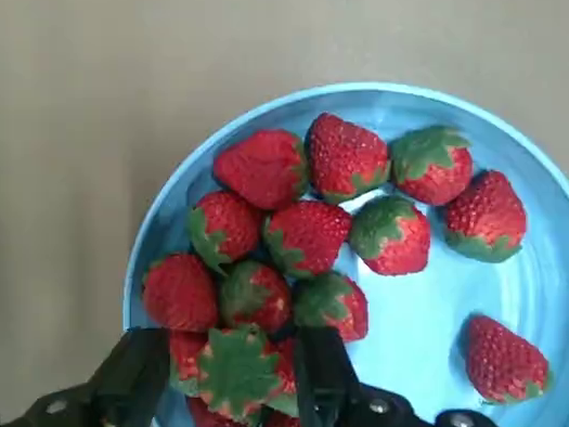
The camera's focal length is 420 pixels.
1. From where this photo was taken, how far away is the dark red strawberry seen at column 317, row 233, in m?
Looks like 0.164 m.
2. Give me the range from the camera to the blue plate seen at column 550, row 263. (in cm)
It's roughly 17.7 cm from the lens.
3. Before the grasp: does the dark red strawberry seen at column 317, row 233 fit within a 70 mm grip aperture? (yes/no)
Yes.
